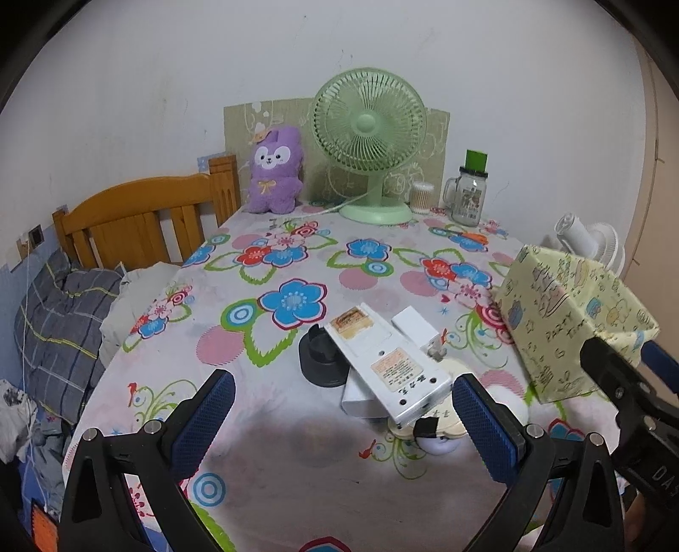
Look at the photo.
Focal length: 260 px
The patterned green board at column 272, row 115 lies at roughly 533 mm from the camera.
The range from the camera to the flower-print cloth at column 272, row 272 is 371 mm.
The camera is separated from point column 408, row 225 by 542 mm.
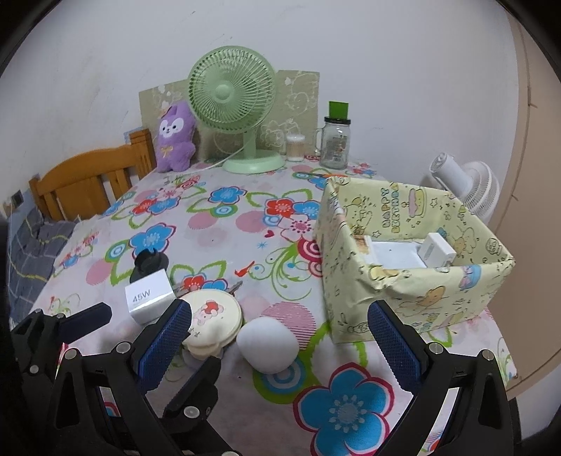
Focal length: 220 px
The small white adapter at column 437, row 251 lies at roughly 226 mm from the camera.
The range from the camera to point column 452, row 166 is 498 mm.
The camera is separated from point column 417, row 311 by 140 mm.
